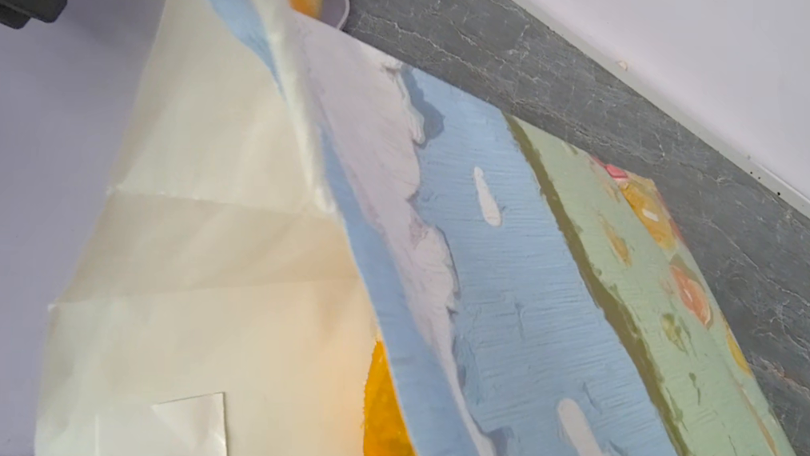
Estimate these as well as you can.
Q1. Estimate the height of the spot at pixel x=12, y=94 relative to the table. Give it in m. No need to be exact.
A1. 0.00 metres

